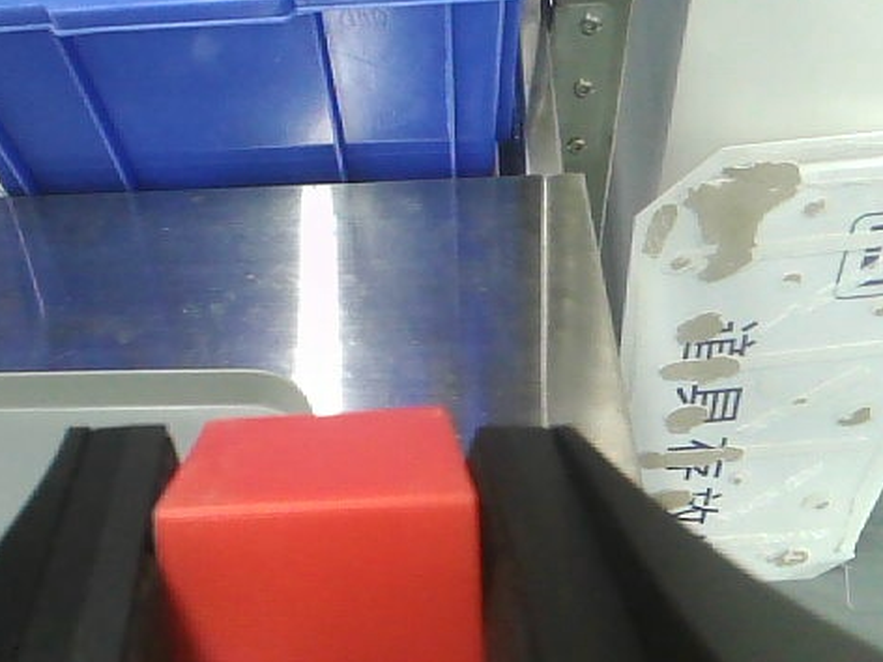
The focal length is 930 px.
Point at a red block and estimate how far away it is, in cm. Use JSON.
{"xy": [320, 543], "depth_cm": 9.7}
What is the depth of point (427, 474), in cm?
10.4
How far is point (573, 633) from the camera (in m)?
0.080
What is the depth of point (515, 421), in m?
0.415
